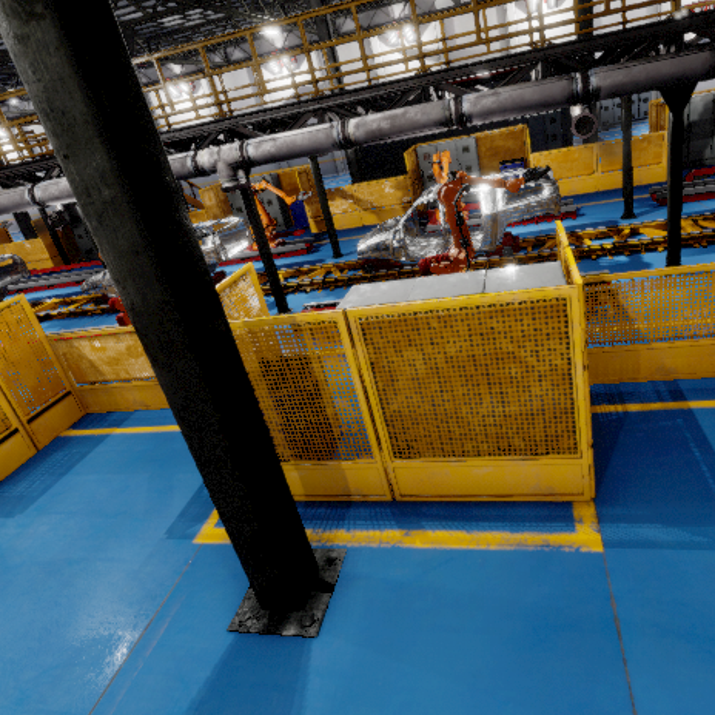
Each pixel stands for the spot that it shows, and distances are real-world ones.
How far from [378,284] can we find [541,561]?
9.63ft

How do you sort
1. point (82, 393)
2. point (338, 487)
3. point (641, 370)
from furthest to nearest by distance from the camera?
point (82, 393)
point (641, 370)
point (338, 487)

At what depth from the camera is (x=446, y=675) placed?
3798mm

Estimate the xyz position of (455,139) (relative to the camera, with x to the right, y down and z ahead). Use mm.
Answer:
(3551, -7833, 16653)

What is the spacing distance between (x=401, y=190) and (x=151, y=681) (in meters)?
15.0

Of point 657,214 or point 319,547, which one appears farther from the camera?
point 657,214

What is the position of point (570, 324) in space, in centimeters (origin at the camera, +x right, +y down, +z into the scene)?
(177, -28, 389)

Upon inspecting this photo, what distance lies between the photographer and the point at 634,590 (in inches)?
153

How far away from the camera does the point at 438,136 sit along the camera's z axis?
21140 millimetres

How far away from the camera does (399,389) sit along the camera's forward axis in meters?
4.88

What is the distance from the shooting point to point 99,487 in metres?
7.08

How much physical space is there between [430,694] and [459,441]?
1969 mm

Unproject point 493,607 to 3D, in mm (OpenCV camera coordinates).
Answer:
(1131, 1998, 4116)

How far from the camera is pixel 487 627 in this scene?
4.00 meters

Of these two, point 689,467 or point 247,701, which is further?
point 689,467

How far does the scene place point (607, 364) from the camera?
6.06 metres

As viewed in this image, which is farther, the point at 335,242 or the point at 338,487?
the point at 335,242

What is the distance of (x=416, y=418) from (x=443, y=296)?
136 centimetres

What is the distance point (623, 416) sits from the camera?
220 inches

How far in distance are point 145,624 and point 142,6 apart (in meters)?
22.6

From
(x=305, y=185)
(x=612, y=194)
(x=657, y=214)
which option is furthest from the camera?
(x=305, y=185)

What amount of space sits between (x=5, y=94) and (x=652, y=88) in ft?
40.6

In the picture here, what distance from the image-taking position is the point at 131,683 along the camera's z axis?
14.7 ft
